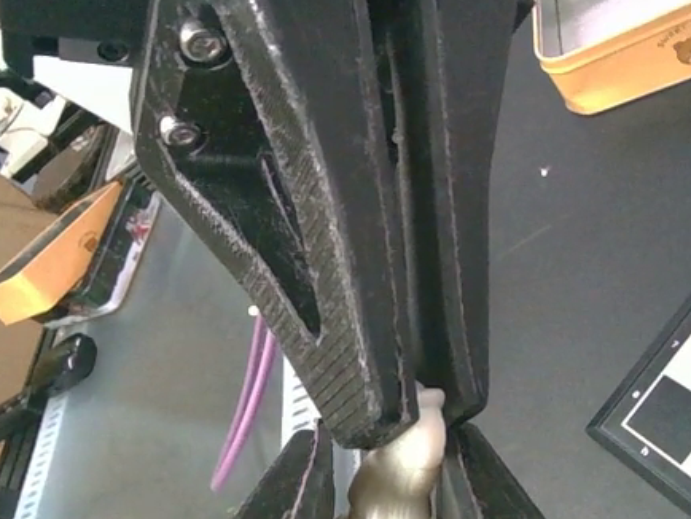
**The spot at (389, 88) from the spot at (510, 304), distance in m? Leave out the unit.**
0.320

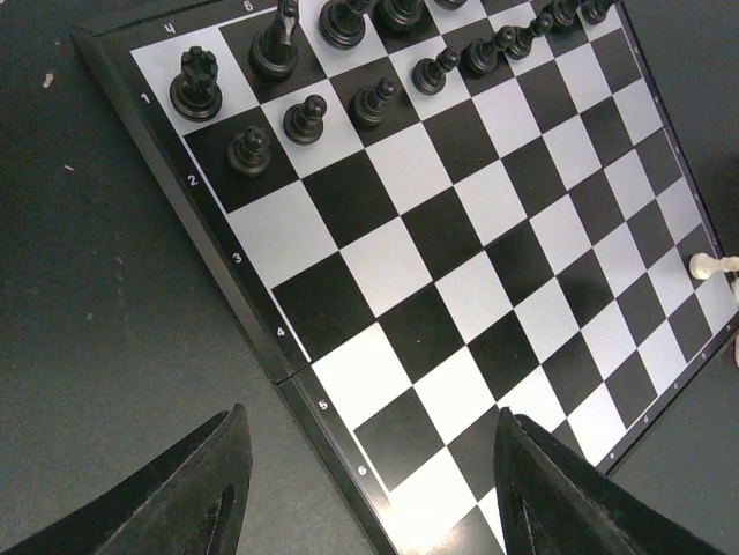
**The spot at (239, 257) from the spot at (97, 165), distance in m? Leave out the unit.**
0.060

